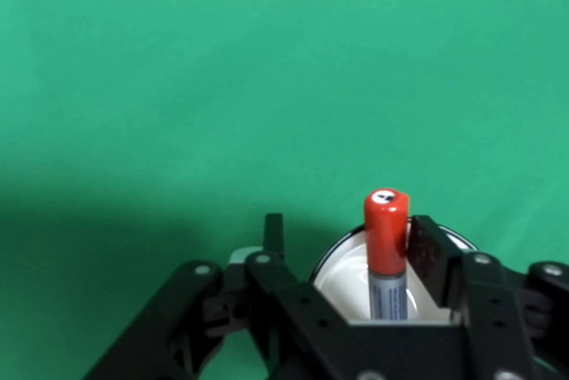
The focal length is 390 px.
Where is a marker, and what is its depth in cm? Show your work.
Position in the image: (387, 232)
Edges: (366, 254), (405, 254)
Size in pixels = 405 - 366 = 39 px
Actual size ~ 1.6 cm
Depth = focal length * actual size / size in pixels = 390 * 1.6 / 39 = 16.0 cm
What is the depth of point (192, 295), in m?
0.103
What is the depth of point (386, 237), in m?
0.164
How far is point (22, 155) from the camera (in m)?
0.265
